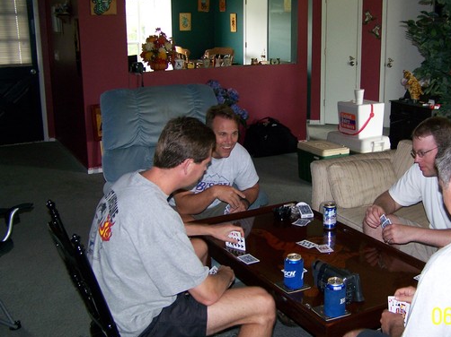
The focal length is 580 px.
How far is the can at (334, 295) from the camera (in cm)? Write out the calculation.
Opposite edges: (334, 276), (334, 318)
Actual size ≈ 14.7 cm
Size in the image = 318 - 276 = 42 px
Depth = focal length · actual size / size in the image = 580 · 14.7 / 42 = 203.0 cm
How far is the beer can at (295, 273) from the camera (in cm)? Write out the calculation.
Opposite edges: (294, 253), (294, 290)
Actual size ≈ 15.1 cm
Size in the image = 290 - 253 = 37 px
Depth = focal length · actual size / size in the image = 580 · 15.1 / 37 = 236.7 cm
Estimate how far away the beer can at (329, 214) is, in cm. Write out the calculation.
Opposite edges: (329, 201), (329, 229)
Actual size ≈ 14.1 cm
Size in the image = 229 - 201 = 28 px
Depth = focal length · actual size / size in the image = 580 · 14.1 / 28 = 292.1 cm
